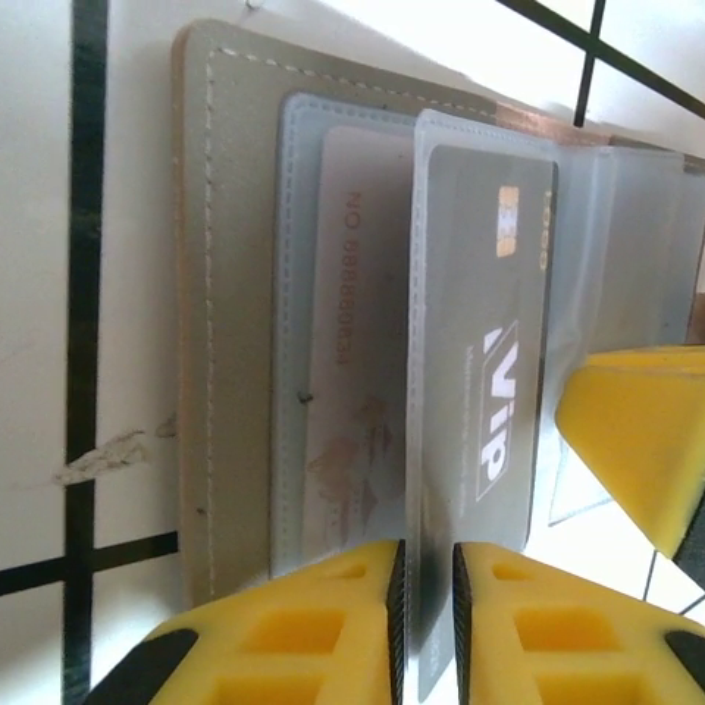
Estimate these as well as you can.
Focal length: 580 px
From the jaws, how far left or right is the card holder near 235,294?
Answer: left: 2.8 centimetres
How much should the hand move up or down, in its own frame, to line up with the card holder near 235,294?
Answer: up: 4.3 centimetres
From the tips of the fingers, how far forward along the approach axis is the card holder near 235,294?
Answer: 1.0 centimetres
